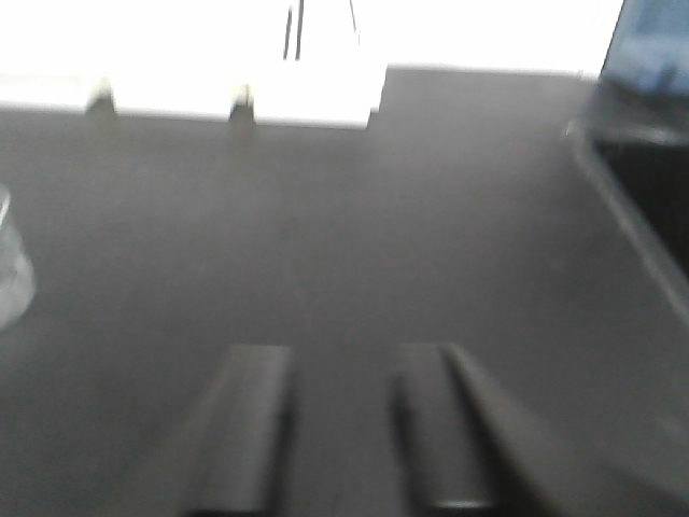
### Which is the closer of the two, point (x=410, y=392) or point (x=557, y=228)?
point (x=410, y=392)

### Would you say point (x=637, y=47) lies more than 40 centimetres from where the camera is?
Yes.

### Compute the depth of point (x=606, y=81) in camera coordinates. Answer in centimeters. Digits only.
80.0

### Depth of point (x=276, y=221) from the viewer? Answer in centimeters. Digits only.
46.7

### Report the depth value at point (x=286, y=316). Answer in centimeters. Digits only.
37.3

### Along the viewing direction, how far away is point (x=578, y=312)? Answer in centimeters. Digits only.
38.9

